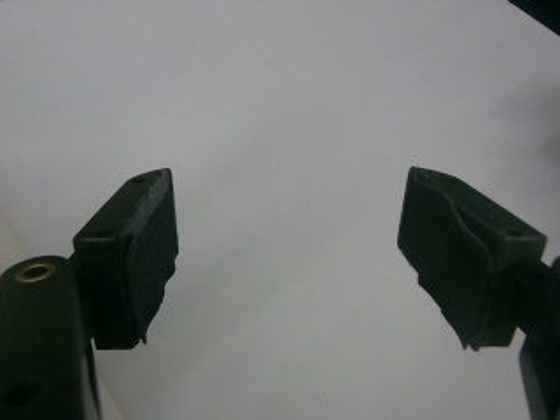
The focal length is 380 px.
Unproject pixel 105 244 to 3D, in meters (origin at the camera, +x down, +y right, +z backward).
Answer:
(0.006, -0.033, -0.071)

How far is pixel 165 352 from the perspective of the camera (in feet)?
0.694

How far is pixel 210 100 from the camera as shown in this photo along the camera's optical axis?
0.293m

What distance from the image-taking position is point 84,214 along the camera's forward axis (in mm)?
235

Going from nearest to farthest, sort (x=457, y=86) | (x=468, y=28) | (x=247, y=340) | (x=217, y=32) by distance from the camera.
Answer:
(x=247, y=340), (x=217, y=32), (x=457, y=86), (x=468, y=28)

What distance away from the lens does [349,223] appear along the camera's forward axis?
0.271 m

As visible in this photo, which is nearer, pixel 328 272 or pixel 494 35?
pixel 328 272

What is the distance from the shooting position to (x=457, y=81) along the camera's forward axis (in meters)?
0.357

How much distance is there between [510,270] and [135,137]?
0.249 metres

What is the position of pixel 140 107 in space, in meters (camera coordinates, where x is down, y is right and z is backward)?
(-0.076, -0.104, -0.277)

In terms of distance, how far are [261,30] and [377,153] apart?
0.496ft

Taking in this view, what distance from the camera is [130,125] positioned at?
0.269 m

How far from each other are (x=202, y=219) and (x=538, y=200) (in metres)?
0.269

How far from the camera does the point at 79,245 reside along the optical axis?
0.070 m

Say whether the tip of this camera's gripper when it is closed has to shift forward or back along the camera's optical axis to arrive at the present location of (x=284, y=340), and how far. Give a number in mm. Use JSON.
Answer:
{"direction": "forward", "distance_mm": 121}

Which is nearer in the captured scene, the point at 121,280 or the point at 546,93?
the point at 121,280

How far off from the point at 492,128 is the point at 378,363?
232 mm

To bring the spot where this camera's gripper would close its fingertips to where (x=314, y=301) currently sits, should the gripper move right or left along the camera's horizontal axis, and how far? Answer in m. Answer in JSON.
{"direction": "right", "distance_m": 0.022}

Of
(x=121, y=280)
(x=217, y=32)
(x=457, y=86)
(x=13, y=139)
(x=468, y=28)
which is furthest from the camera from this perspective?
(x=468, y=28)

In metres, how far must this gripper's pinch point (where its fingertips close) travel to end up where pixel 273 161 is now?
0.176

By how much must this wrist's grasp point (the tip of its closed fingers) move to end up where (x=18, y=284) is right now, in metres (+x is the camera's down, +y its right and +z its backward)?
(0.018, -0.047, 0.041)

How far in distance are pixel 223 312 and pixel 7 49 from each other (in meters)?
0.255

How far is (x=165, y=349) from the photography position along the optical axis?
0.697ft

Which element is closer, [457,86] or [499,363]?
[499,363]

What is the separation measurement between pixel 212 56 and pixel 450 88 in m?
0.215

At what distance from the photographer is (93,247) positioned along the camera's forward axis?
0.071m

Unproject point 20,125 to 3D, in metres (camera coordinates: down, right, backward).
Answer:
(-0.059, -0.179, -0.252)
